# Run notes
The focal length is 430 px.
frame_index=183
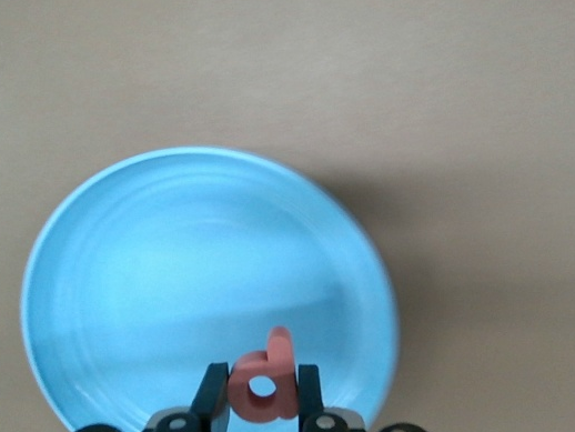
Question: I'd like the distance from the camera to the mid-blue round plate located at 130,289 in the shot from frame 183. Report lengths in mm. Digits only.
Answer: 246

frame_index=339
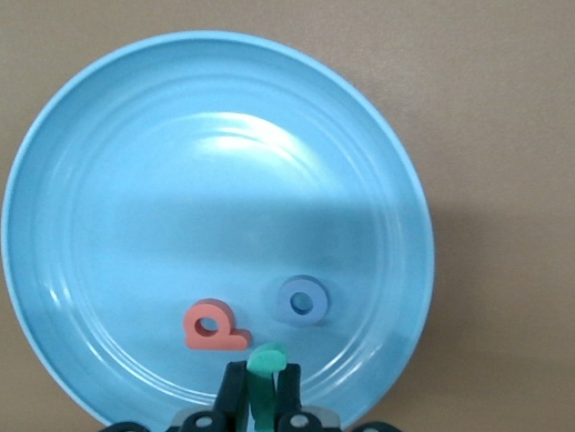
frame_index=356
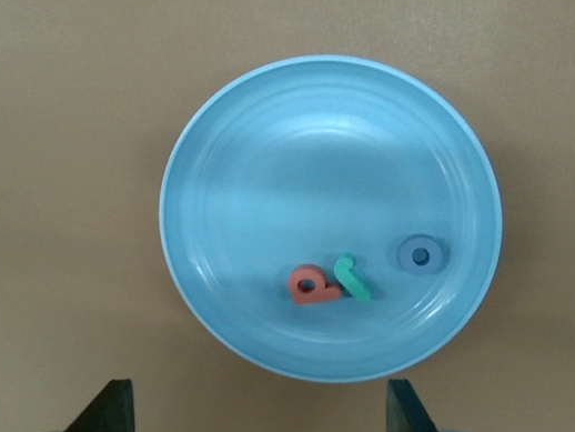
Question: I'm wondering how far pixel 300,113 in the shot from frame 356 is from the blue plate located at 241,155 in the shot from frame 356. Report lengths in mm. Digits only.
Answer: 43

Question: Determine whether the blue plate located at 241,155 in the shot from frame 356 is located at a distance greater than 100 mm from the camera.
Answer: yes

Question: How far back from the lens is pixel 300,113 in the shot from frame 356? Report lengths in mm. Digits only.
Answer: 251

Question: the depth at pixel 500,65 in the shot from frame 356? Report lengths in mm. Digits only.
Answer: 234

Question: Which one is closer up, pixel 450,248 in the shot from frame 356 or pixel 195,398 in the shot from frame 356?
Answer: pixel 450,248 in the shot from frame 356

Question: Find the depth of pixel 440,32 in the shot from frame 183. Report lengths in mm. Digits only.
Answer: 217

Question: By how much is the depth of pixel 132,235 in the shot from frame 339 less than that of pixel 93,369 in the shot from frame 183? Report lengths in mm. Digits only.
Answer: 34

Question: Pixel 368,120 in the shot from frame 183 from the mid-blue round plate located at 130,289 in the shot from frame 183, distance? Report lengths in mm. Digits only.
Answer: 163

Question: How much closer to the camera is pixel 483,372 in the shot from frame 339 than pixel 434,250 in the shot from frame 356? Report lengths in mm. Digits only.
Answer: 40

